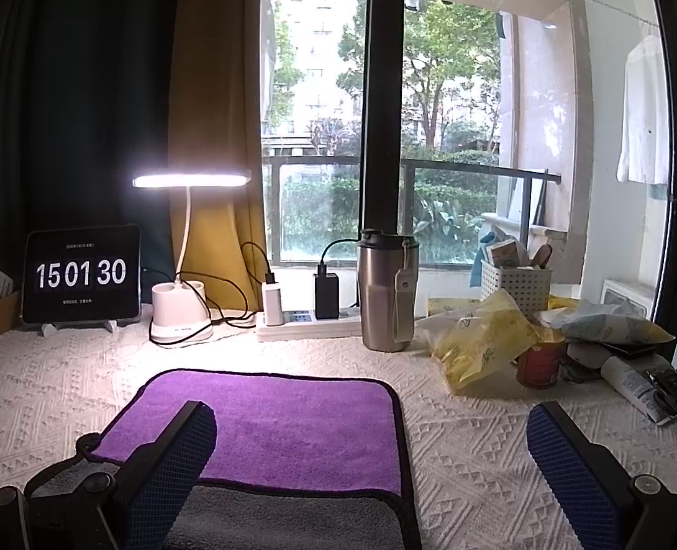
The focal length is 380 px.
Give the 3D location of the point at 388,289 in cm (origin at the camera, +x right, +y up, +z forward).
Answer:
(6.7, -2.0, 51.3)

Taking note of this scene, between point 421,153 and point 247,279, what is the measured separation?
1.908 metres

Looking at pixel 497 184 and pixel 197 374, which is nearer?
pixel 197 374

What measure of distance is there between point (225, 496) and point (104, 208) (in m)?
0.608

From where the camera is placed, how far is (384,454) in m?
0.308

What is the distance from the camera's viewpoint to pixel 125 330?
57.5 centimetres

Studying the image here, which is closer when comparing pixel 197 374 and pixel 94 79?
pixel 197 374

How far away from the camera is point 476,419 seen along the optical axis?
356 mm

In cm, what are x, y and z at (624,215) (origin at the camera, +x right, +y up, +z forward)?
(183.2, 41.3, 194.4)

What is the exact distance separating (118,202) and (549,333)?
738 mm

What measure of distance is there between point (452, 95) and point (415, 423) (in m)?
2.270

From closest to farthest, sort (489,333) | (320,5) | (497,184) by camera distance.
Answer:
(489,333), (320,5), (497,184)

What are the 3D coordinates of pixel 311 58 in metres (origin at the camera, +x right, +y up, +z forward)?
(-0.106, 0.743, 1.163)

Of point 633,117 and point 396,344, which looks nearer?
point 396,344

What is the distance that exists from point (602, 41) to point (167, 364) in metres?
2.697

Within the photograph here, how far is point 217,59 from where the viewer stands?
52.0cm

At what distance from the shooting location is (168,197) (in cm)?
62.6

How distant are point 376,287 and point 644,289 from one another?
2185 mm

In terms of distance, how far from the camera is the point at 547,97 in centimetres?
214.8

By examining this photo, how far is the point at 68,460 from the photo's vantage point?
243 millimetres

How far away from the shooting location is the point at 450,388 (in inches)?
16.80

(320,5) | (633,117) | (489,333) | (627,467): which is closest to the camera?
(627,467)

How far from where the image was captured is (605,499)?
0.184ft
